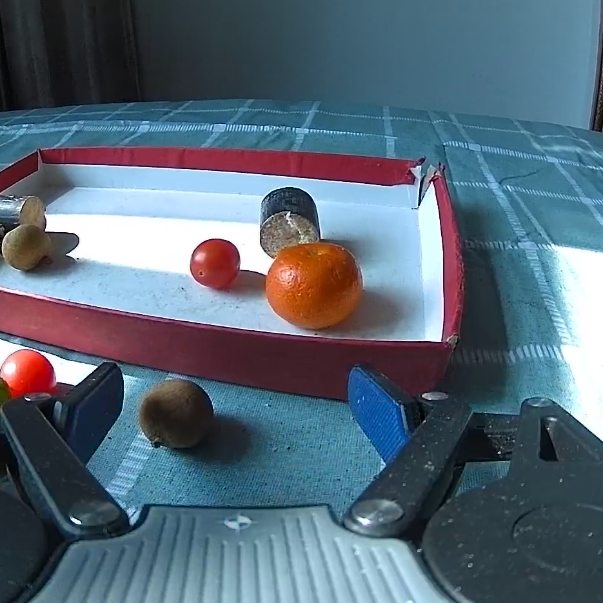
If a second camera were placed far out along the first camera's view direction, facing back at it, which object would it see as more distant, the red cherry tomato at column 215, row 260 or the brown round fruit at column 175, row 412?
Answer: the brown round fruit
Does the brown round fruit at column 175, row 412 fail to be farther from the camera than the red cherry tomato at column 215, row 260?
Answer: yes
If x runs from the photo's left edge rightward, is the orange at column 315, row 284's x minus the red cherry tomato at column 215, row 260's x negative?
Answer: no
If a zoomed-in crop is centered on the orange at column 315, row 284 and I want it on the red cherry tomato at column 215, row 260 instead, which way do I slide the crop, right or left?
Answer: left
